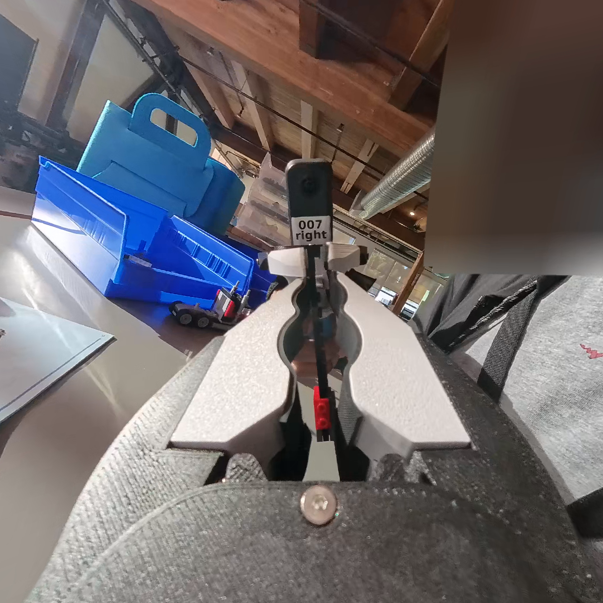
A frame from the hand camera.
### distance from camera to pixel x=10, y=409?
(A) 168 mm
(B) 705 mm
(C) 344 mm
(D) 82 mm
A

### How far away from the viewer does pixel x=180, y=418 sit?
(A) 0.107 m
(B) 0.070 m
B

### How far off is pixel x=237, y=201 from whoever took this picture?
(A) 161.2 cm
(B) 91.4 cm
B

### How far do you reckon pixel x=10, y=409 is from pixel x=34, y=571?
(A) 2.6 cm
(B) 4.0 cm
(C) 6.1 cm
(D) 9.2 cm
D

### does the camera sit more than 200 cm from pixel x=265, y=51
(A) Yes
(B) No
A

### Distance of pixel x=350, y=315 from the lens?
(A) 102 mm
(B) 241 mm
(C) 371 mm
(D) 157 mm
A

